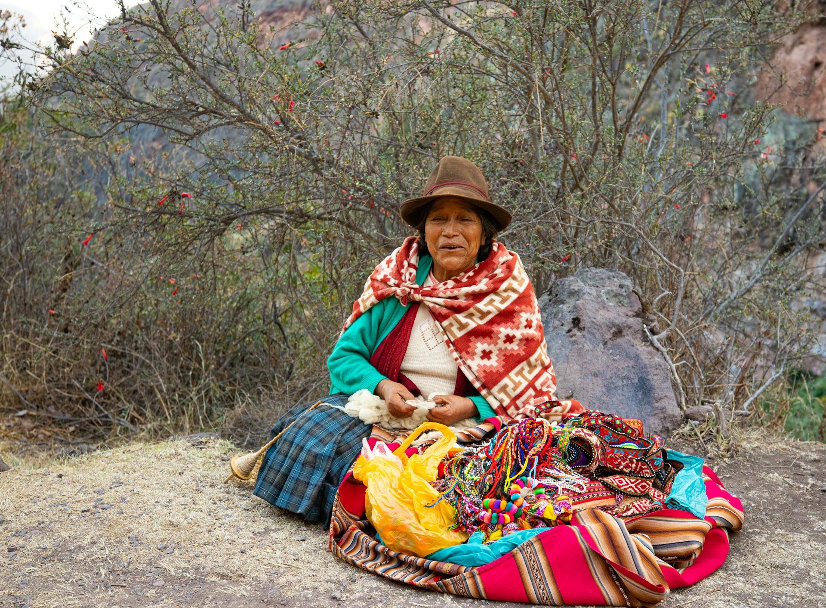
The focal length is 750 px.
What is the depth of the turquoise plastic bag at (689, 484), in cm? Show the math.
Edge pixels: (666, 449), (703, 518)
Actual span ≈ 32.3 cm
Span in the image = √((703 − 666)² + (518 − 449)²) = 78 px
Depth = focal length × actual span ÷ span in the image = 750 × 32.3 ÷ 78 = 310.6 cm
